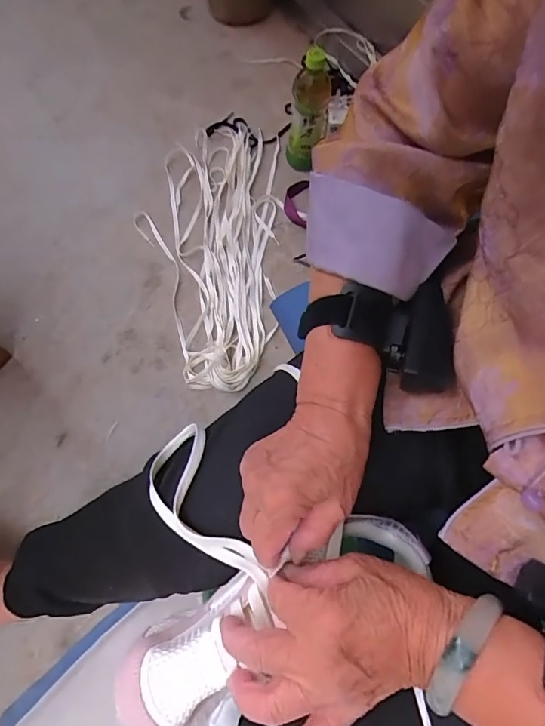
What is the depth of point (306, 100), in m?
0.80
